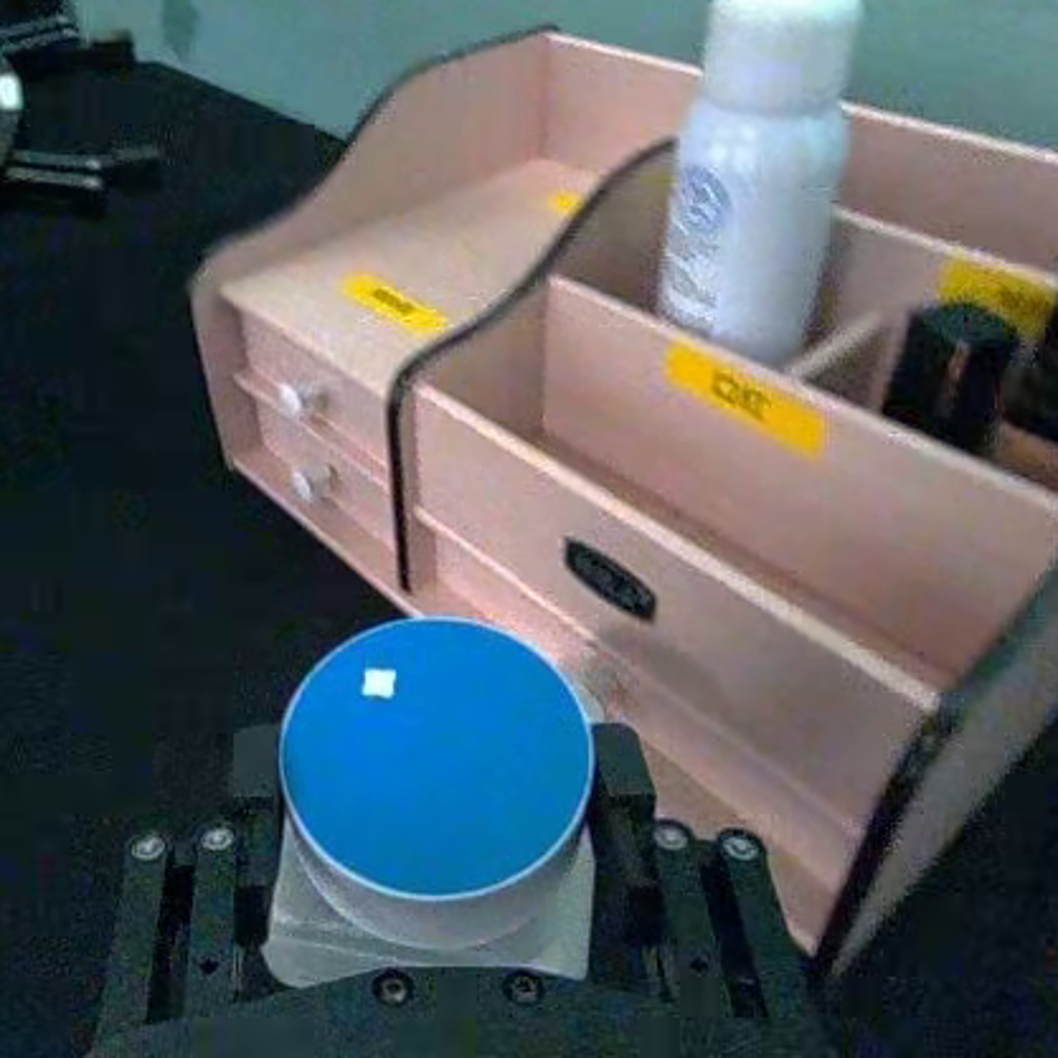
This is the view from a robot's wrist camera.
What's the minimum gripper opening that fits around the blue lid? Use centimetres.
4.1 centimetres
Report the point-to-point distance between the white bottle seen at (x=764, y=133) and the blue lid seen at (x=437, y=742). Use centimetres.
18.9 centimetres
What's the depth to the white bottle seen at (x=764, y=133)? Use centimetres.
25.1 centimetres
